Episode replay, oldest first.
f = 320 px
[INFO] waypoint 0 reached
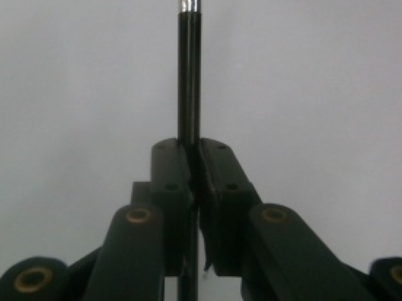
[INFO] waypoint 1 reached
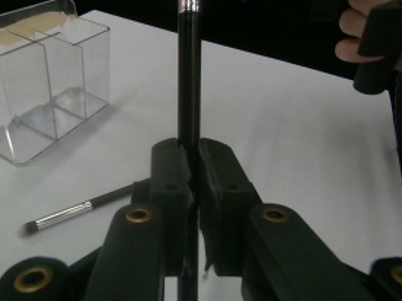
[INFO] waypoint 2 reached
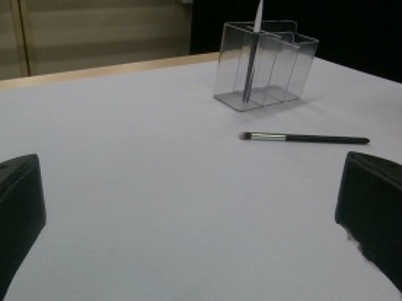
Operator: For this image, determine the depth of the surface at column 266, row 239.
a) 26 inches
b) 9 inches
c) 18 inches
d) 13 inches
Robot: b) 9 inches
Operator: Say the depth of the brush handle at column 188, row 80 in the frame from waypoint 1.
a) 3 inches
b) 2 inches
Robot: a) 3 inches
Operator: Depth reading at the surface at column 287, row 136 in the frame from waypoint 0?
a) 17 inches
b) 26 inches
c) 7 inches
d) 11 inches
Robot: c) 7 inches
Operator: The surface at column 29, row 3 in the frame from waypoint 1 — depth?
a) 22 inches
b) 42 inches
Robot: b) 42 inches
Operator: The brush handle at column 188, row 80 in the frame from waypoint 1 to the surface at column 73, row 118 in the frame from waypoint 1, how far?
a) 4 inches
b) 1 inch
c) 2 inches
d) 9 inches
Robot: d) 9 inches
